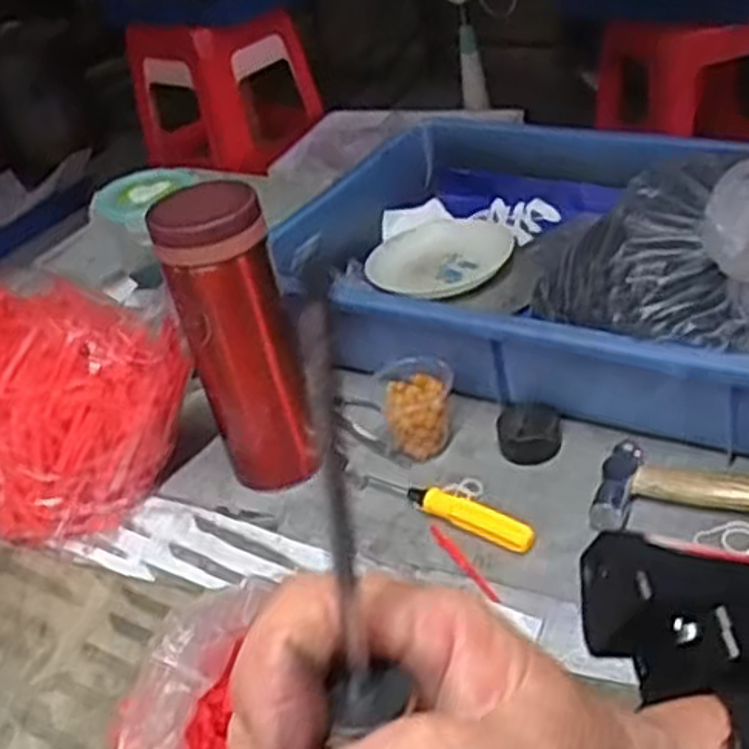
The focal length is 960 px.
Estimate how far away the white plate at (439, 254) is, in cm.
78.0
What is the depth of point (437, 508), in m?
0.543
